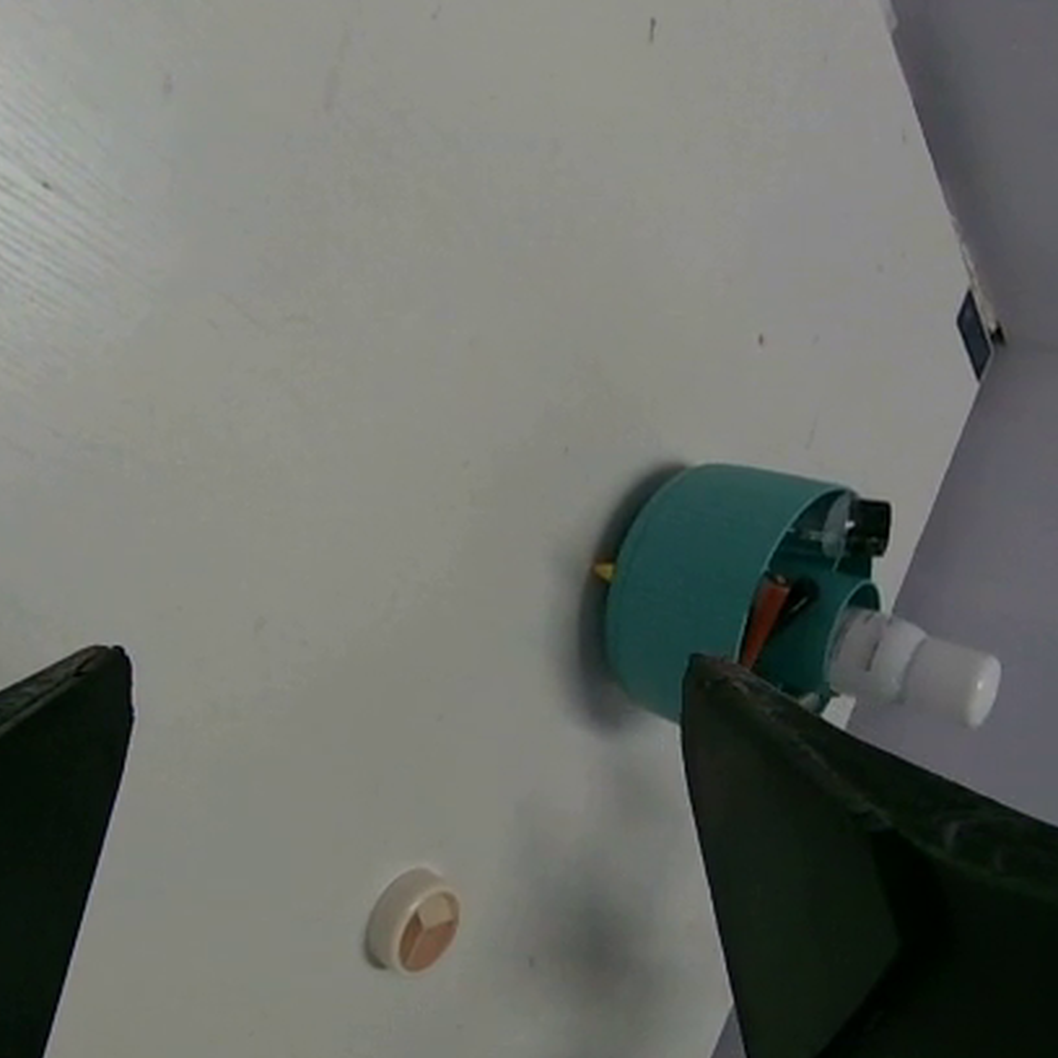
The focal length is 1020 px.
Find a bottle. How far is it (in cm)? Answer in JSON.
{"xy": [885, 662], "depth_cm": 47.8}
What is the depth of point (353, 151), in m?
0.371
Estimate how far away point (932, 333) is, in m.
0.803
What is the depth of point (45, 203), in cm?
29.8
